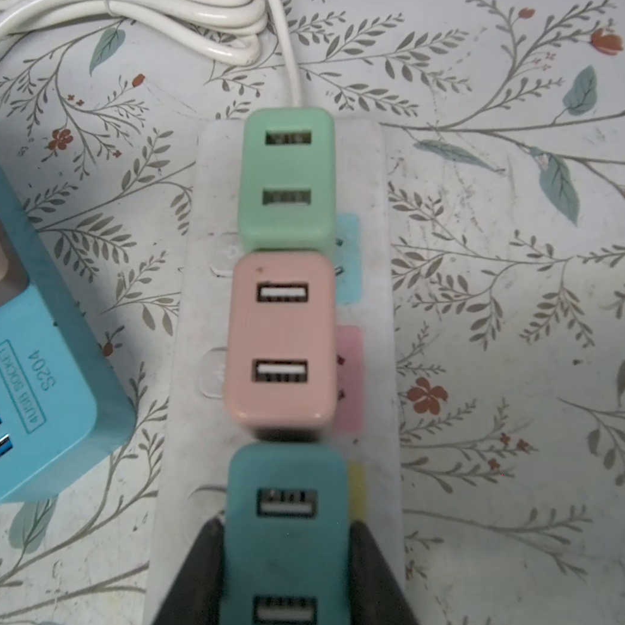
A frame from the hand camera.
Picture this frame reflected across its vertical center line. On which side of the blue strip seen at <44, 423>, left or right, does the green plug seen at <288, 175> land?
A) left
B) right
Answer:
A
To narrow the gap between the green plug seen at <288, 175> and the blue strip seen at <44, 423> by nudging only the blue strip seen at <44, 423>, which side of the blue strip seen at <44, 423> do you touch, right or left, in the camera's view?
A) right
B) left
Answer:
B
